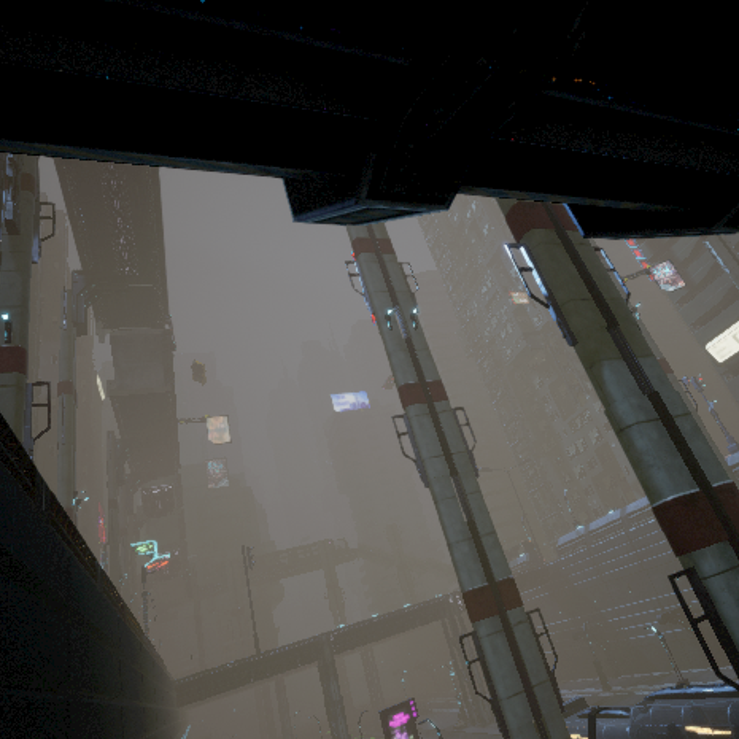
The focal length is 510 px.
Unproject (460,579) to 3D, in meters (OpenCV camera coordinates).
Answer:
(3.55, 8.05, 19.17)

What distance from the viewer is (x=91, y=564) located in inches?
520

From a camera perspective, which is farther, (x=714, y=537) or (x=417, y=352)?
(x=417, y=352)

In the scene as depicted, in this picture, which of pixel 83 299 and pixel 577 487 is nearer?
pixel 83 299

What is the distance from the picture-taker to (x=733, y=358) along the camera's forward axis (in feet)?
150

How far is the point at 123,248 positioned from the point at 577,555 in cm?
5128

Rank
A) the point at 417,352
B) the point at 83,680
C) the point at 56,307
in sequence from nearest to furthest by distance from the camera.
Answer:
1. the point at 83,680
2. the point at 417,352
3. the point at 56,307

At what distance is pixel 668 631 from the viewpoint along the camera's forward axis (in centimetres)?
4220

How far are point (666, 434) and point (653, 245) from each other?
51395 mm

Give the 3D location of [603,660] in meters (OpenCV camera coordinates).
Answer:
(24.35, 30.16, 50.10)

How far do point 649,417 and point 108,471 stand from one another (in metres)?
59.2

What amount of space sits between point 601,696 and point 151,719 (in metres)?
39.9

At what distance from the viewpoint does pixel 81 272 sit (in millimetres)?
42137

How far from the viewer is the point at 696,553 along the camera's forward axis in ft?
32.1

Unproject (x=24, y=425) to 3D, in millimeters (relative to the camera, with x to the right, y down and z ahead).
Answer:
(-11395, 1868, 18365)

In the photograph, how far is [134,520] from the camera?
75602mm

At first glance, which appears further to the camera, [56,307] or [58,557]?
[56,307]

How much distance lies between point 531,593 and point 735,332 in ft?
123

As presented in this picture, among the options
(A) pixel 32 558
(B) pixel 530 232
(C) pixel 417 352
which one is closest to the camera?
(A) pixel 32 558

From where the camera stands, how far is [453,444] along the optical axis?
72.0 ft

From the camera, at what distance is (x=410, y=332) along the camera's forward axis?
2476 centimetres

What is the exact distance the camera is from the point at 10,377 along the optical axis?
1881 centimetres

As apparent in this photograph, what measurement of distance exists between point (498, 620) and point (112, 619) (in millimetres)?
12934
